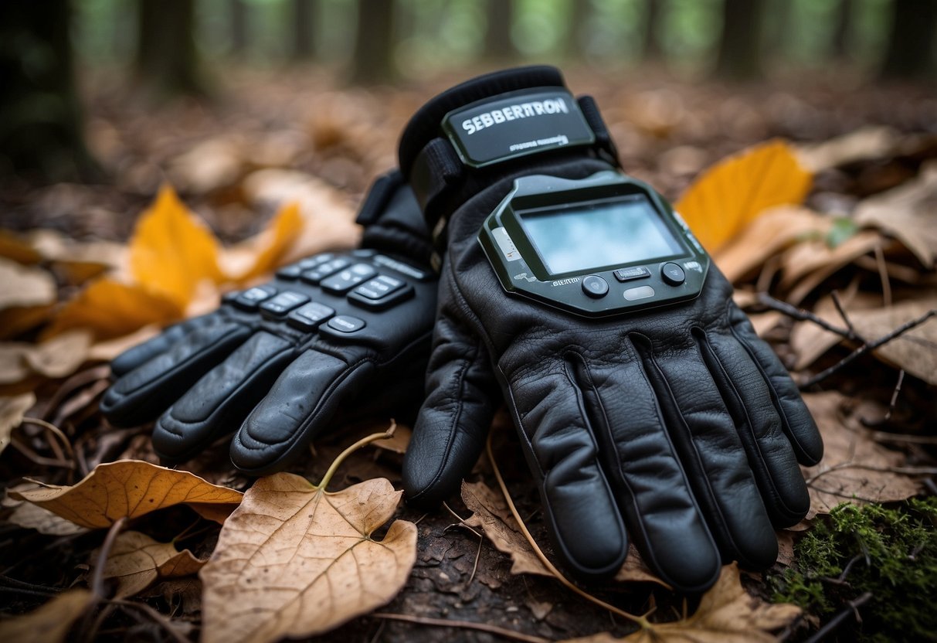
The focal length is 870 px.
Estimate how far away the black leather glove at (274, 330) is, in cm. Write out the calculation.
Edge pixels: (105, 417), (417, 203)
Actual size ≈ 15.8 cm
Size in the image = sqrt((417 - 105)^2 + (417 - 203)^2) = 378 px
Depth = focal length * actual size / size in the image = 870 * 15.8 / 378 = 36.4 cm
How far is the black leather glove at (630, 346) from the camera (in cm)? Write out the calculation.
Edge pixels: (587, 96), (587, 580)
Actual size ≈ 17.6 cm
Size in the image = 580 - 96 = 484 px
Depth = focal length * actual size / size in the image = 870 * 17.6 / 484 = 31.6 cm
